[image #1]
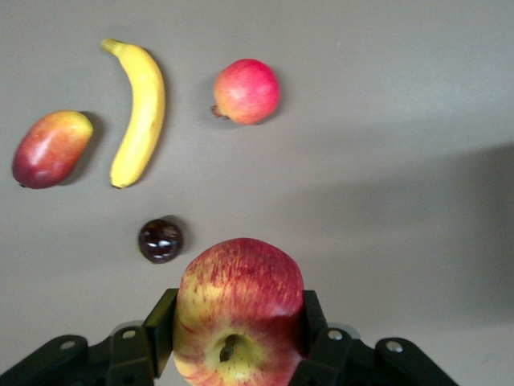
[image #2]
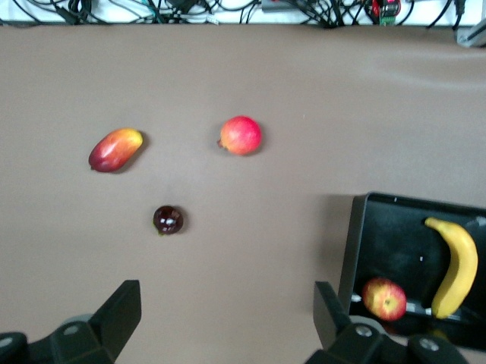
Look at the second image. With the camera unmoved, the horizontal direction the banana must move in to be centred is left.
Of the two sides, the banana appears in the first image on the left.
